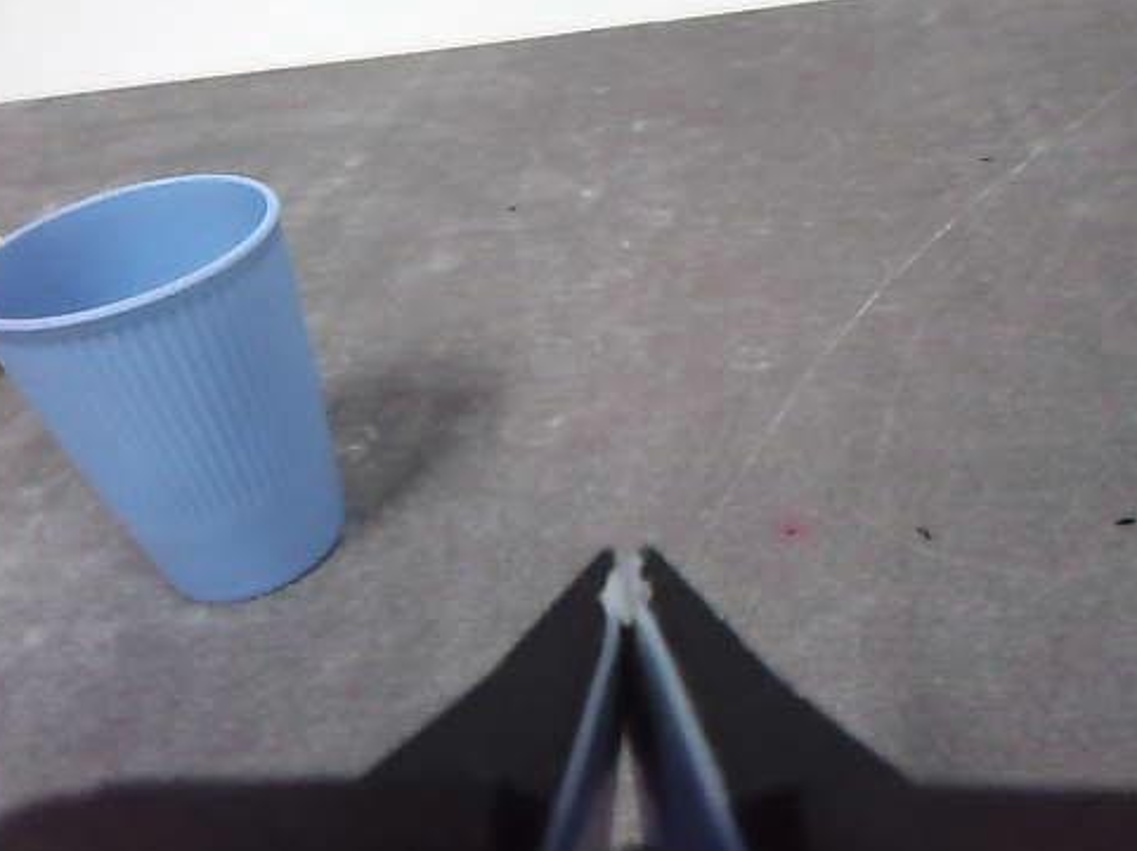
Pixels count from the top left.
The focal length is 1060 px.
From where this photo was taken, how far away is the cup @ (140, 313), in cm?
Approximately 25.1 centimetres
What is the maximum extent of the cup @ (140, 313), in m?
Approximately 0.120 metres
